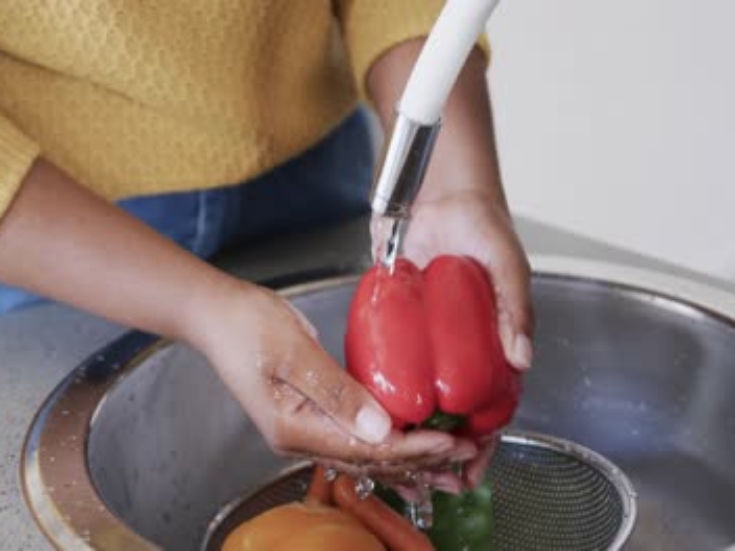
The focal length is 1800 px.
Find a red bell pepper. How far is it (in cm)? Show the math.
Location: (431, 345)
Opposite edges: (370, 270), (500, 426)
Span in the image = sqrt((500 - 370)^2 + (426 - 270)^2) = 203 px
Real span: about 10.0 cm
Depth = focal length * real span / span in the image = 1800 * 10.0 / 203 = 88.7 cm
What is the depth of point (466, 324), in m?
0.894
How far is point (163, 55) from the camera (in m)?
1.004
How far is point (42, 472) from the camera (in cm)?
88.8
